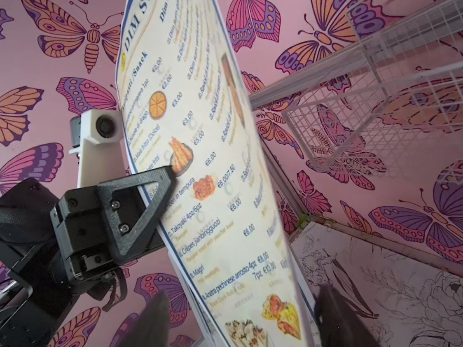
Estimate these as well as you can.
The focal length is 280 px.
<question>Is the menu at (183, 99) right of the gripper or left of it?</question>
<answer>Hmm, left.</answer>
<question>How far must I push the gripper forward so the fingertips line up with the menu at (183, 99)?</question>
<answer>Around 13.3cm forward.</answer>
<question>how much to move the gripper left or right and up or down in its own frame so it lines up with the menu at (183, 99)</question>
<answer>Move the gripper 4.6cm left and 2.7cm up.</answer>
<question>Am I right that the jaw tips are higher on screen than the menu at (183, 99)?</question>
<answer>No.</answer>
